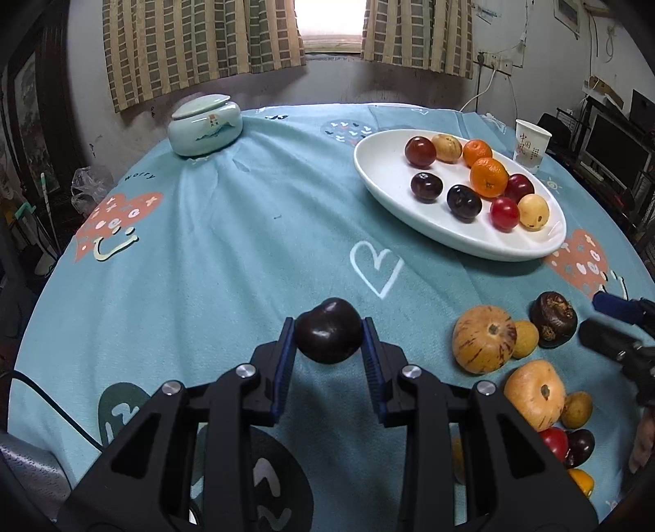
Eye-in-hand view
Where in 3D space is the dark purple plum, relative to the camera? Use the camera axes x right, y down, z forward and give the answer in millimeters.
(1, 31, 104)
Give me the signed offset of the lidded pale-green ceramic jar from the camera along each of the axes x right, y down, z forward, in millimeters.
(-190, -208, 318)
